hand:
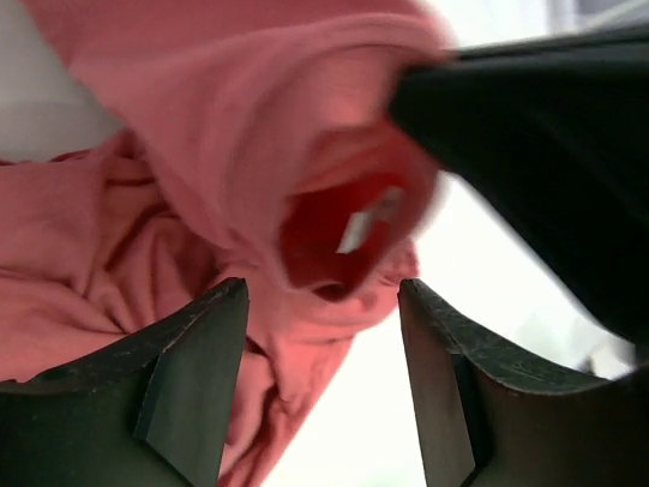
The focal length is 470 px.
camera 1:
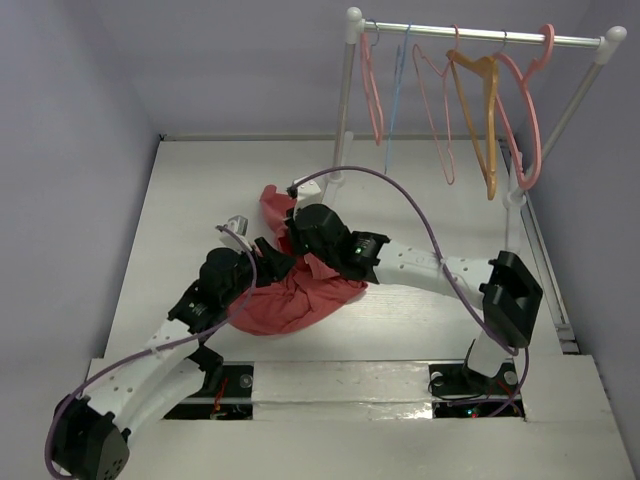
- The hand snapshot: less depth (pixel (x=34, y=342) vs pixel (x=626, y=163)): pixel (x=626, y=163)
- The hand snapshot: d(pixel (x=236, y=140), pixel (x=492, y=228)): 16.3 in
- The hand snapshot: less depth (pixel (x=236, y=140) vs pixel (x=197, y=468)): pixel (x=197, y=468)
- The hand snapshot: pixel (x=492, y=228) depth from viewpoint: 19.2 in
